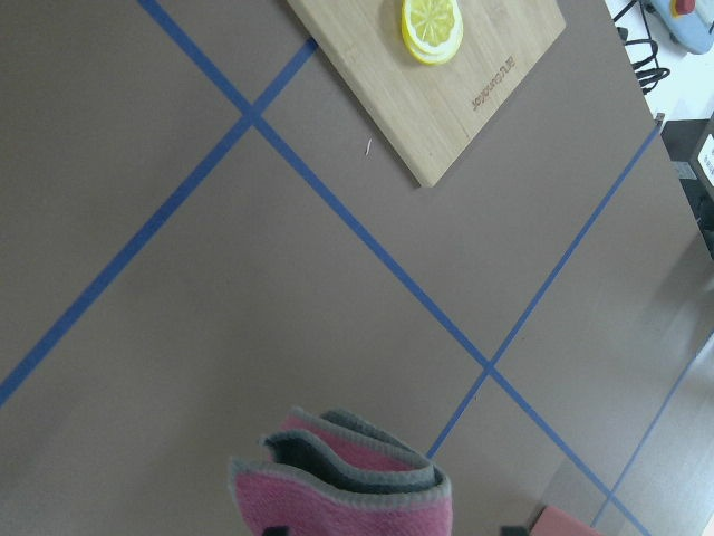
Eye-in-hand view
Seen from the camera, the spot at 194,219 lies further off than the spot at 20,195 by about 6.1 cm.
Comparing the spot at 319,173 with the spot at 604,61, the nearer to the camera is the spot at 319,173.
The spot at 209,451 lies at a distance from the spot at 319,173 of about 25.7 cm.
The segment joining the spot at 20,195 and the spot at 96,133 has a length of 6.5 cm.
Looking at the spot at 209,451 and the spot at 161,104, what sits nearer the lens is the spot at 161,104.
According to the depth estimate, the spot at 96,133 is 36.2 cm from the camera.
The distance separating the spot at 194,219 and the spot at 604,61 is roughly 52.8 cm.
